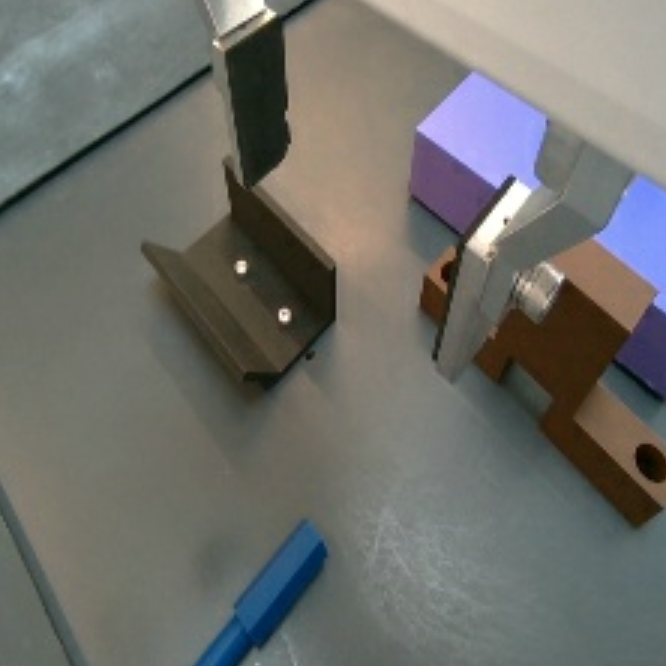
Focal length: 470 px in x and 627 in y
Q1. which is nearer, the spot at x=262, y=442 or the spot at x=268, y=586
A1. That would be the spot at x=268, y=586.

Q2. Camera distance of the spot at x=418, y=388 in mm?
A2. The depth is 333 mm.

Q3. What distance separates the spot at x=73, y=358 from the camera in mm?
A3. 339 mm, roughly.

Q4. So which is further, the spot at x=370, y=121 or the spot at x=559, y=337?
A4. The spot at x=370, y=121 is further.

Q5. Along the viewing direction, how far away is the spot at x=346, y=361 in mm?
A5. Roughly 342 mm from the viewpoint.

